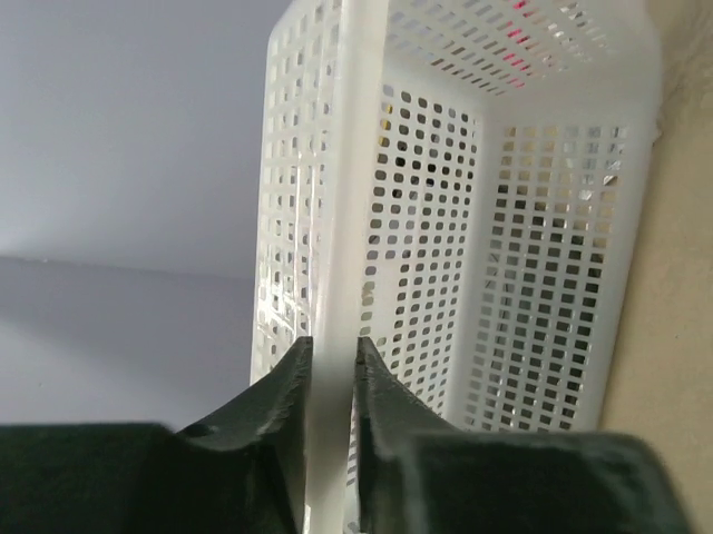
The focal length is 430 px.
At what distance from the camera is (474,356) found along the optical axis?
322mm

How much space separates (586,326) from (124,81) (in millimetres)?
720

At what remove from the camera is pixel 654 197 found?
262 mm

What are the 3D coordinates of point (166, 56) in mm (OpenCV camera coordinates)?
(-289, -317, 633)

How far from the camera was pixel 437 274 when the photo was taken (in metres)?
0.291

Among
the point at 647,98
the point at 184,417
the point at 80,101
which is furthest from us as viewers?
the point at 184,417

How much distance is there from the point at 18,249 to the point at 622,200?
1.151 meters

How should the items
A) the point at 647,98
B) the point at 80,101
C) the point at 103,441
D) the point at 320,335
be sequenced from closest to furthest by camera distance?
the point at 103,441
the point at 320,335
the point at 647,98
the point at 80,101

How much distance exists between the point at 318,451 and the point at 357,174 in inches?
2.95

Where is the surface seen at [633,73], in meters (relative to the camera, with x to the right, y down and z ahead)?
(0.162, -0.117, 0.255)

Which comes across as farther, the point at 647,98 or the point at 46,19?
the point at 46,19

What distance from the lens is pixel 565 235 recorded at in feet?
0.925

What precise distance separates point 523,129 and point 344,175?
22.1 cm

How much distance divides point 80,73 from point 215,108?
199 millimetres

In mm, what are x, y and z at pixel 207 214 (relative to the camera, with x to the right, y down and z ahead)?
(-313, -115, 878)

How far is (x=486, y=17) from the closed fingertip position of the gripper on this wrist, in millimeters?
175

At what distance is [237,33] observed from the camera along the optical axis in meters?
0.608

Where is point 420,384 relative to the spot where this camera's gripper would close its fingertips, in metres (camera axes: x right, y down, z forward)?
(0.048, 0.052, 0.147)

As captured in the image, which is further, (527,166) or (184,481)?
(527,166)

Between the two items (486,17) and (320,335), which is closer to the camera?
(320,335)

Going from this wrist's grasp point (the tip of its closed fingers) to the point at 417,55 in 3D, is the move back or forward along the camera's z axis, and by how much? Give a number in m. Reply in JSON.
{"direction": "forward", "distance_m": 0.087}

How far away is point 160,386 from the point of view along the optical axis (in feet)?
2.800

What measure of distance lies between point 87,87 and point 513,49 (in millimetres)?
686

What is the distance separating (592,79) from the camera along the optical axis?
264 mm

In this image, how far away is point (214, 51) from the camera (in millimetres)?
627

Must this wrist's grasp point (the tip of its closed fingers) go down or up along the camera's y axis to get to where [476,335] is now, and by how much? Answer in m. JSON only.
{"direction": "down", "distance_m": 0.023}

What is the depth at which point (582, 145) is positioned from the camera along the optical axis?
0.274 metres
